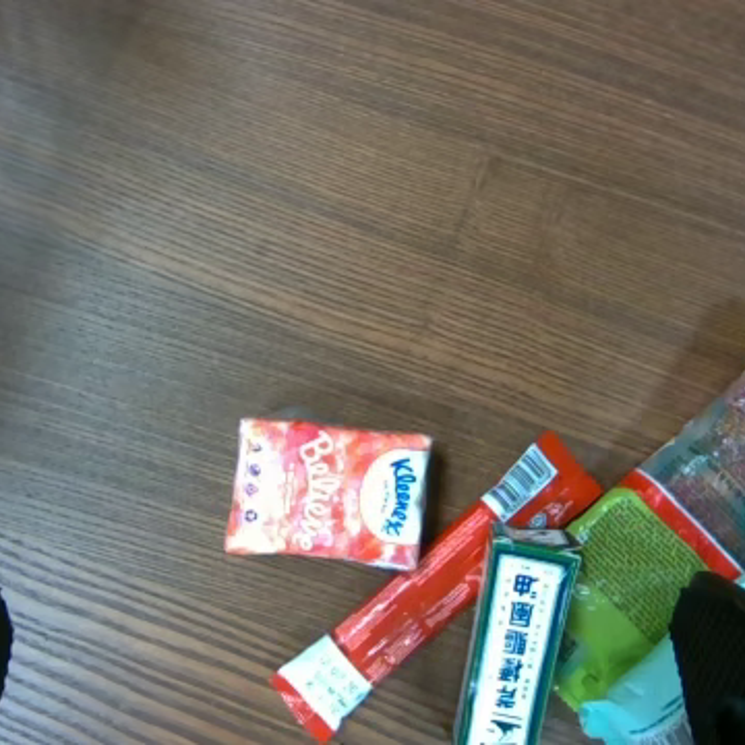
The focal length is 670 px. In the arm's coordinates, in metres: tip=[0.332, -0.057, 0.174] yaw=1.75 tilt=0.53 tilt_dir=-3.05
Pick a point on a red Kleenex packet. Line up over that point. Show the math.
Red Kleenex packet: at (328, 491)
Going straight down, the gripper lands at: (320, 493)
Offset right in the picture ≈ 0.002 m
Offset up in the picture ≈ 0.001 m
Picture right, in the arm's axes = (cos(yaw), sin(yaw)) = (cos(1.75), sin(1.75)) = (-0.178, 0.984)
Picture up, in the arm's axes = (-sin(yaw), cos(yaw)) = (-0.984, -0.178)
Move = offset right × picture right + offset up × picture up = 0.002 × (-0.178, 0.984) + 0.001 × (-0.984, -0.178) = (-0.001, 0.002) m
New position = tip + move = (0.332, -0.057) + (-0.001, 0.002) = (0.331, -0.055) m
Distance to move = √((-0.001)² + 0.002²) = 0.002 m
Lined up to begin with (within 0.02 m)? 0.002 < 0.02, so yes
